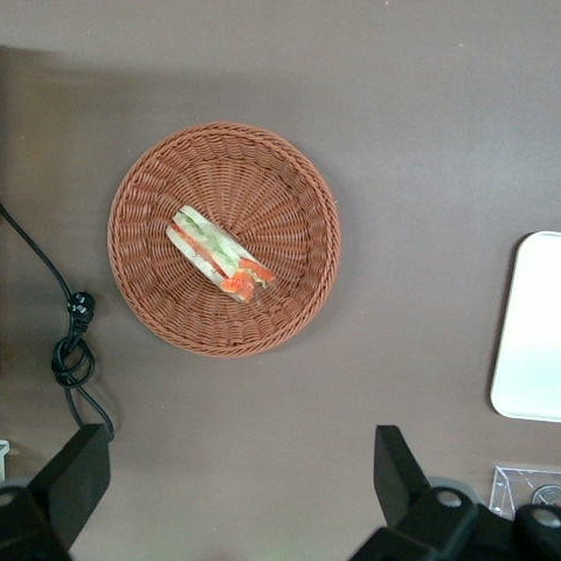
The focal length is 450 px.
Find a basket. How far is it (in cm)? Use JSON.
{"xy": [299, 188], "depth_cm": 57.8}
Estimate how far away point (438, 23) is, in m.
0.569
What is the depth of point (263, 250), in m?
0.609
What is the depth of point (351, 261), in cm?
62.1
